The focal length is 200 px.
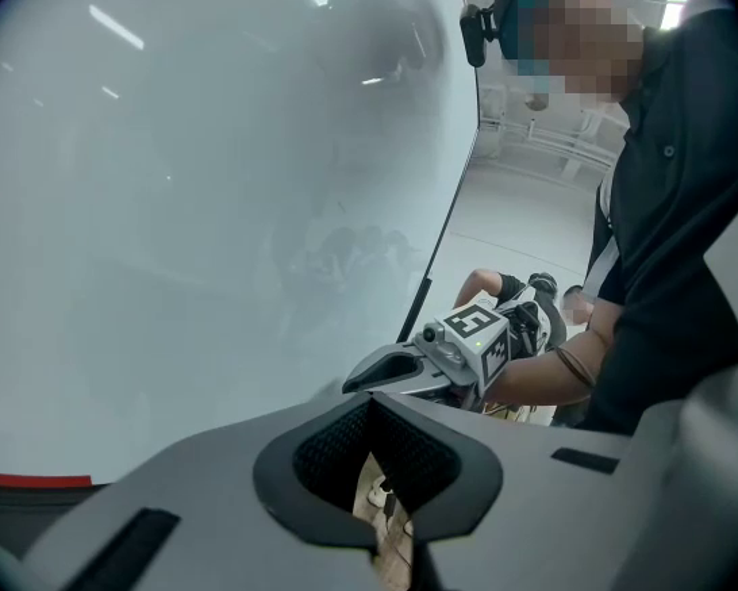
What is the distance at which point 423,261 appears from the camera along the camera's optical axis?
0.445 meters

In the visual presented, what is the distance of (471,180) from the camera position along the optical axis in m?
2.062

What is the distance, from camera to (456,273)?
191.3 centimetres

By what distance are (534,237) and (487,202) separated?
24.89 inches

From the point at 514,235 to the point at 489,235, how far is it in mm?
255

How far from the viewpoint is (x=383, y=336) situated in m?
0.382

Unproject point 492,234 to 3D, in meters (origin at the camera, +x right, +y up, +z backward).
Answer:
(1.275, 0.623, -1.866)

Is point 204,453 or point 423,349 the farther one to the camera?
point 423,349

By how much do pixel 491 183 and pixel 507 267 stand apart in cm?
103.9

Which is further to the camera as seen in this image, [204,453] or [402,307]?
[402,307]

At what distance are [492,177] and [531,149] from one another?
54.7 centimetres

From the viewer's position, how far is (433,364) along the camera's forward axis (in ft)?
0.724

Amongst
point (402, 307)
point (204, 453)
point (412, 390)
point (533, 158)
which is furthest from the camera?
point (533, 158)

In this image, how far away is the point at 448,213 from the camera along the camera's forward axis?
1.622ft

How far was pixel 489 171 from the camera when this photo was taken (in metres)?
1.982

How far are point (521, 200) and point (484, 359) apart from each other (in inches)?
97.94

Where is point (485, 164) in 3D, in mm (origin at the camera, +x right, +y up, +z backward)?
(1399, 1561, -1981)

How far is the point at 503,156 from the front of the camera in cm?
178.8

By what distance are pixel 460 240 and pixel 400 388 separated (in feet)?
6.957

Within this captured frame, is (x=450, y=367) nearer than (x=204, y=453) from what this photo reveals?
No

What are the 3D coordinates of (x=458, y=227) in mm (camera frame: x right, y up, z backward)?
(960, 720, -2010)

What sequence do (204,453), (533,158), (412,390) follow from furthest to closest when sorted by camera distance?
(533,158) > (412,390) > (204,453)

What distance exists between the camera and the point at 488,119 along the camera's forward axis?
1.412m
